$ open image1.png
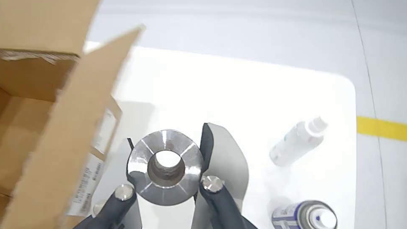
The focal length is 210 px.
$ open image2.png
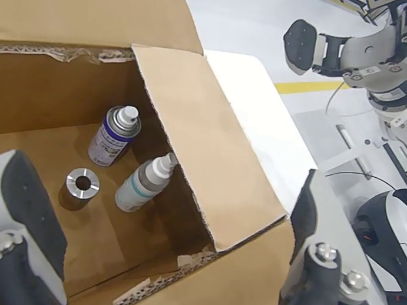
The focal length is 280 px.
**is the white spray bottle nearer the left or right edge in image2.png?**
left

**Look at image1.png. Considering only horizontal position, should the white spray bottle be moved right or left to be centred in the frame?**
left

